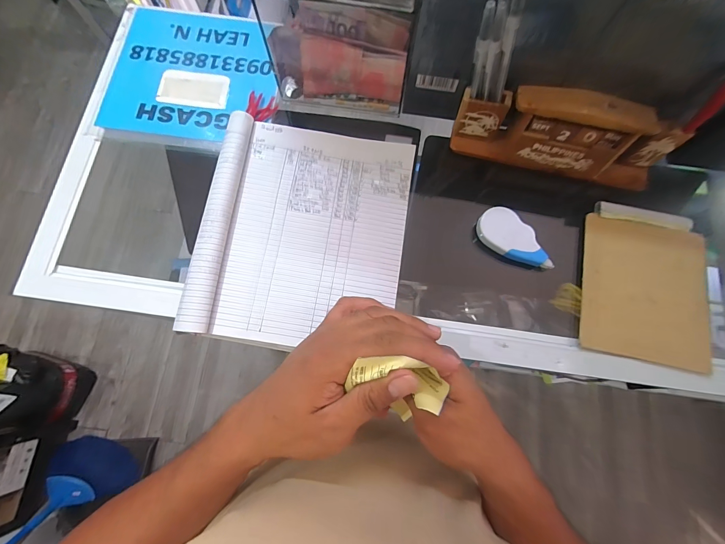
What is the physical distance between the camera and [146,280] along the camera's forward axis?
0.440 m

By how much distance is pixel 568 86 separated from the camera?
1.104ft

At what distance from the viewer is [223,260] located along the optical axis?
0.351m

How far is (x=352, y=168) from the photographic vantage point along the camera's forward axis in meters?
0.388

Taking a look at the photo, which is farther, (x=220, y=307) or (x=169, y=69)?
(x=169, y=69)

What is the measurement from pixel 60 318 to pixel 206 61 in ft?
4.654

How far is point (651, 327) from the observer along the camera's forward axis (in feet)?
1.145

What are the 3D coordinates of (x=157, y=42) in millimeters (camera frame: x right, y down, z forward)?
(-268, -301, 433)

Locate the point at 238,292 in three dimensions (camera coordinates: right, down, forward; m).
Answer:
(-0.129, 0.021, 0.345)

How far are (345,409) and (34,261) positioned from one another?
1.278ft

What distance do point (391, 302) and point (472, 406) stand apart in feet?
0.462

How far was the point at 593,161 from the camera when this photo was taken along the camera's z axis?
1.209 ft

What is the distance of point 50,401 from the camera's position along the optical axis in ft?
3.718

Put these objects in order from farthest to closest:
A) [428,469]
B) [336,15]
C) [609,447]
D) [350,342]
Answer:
1. [609,447]
2. [336,15]
3. [428,469]
4. [350,342]

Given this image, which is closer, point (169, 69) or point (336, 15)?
point (336, 15)

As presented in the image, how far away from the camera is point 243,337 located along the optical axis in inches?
13.07

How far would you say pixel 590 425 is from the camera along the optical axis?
1.277m

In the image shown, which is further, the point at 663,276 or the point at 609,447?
the point at 609,447

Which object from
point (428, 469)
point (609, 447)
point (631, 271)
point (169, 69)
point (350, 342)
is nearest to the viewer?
point (350, 342)

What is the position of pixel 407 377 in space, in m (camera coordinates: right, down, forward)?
(0.028, 0.065, 0.205)

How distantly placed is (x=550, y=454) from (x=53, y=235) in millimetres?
1593

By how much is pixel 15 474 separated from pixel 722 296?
173.7 cm

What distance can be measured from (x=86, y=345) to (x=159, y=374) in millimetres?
308
